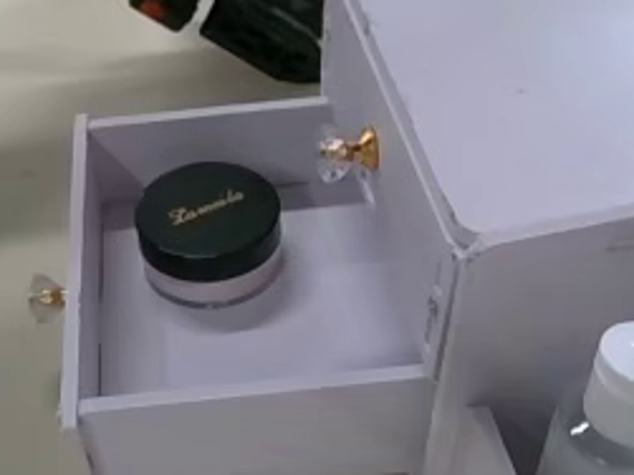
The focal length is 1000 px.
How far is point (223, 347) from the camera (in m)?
0.35
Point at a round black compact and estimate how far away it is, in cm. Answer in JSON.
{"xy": [208, 216], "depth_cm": 35.9}
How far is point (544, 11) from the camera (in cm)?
30.9
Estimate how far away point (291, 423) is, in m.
0.29
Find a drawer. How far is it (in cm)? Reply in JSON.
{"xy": [299, 385], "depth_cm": 28.5}
